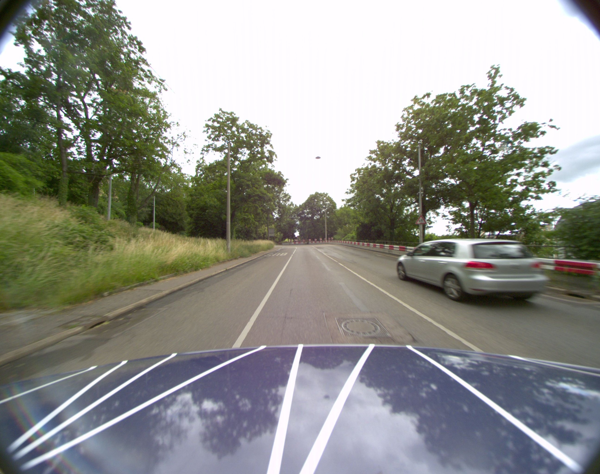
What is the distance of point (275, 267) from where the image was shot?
13.0 metres

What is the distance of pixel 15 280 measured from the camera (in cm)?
549

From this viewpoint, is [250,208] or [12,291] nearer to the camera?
[12,291]

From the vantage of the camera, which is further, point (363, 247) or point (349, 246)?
point (349, 246)

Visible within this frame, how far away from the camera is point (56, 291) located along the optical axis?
6031 mm

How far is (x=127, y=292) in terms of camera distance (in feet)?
21.8

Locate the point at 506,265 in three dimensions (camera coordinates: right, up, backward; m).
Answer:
(3.70, -0.47, -3.81)

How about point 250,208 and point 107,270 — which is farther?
point 250,208

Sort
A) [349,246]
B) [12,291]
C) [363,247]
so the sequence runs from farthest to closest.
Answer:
[349,246] → [363,247] → [12,291]

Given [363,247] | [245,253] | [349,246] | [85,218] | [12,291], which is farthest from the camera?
[349,246]

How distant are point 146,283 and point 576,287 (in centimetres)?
1054

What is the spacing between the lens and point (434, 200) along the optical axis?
716 inches

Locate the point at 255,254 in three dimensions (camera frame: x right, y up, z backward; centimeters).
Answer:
(-503, -170, -2339)

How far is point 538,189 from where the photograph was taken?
1863cm

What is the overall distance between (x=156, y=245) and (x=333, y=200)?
186 ft

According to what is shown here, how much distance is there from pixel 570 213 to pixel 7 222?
1838 cm

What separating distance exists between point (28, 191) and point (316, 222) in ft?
187

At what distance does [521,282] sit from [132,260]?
421 inches

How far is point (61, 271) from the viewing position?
21.5ft

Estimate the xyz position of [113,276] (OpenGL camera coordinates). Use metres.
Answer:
(-5.92, -1.18, -6.66)

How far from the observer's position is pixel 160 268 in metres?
8.47

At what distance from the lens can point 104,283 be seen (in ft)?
20.2

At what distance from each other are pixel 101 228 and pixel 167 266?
5.16 meters
